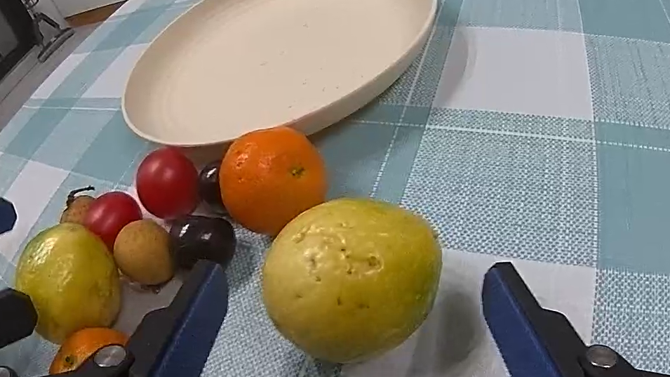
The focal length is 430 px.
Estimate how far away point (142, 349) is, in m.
0.07
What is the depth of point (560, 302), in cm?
12.4
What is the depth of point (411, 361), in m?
0.12
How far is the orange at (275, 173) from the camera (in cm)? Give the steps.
Actual span ≈ 3.9 cm
Endpoints: (226, 208), (314, 146)
Span in the image = √((314 − 226)² + (208 − 146)²) = 108 px
Depth = focal length × actual span / span in the image = 430 × 3.9 / 108 = 15.5 cm
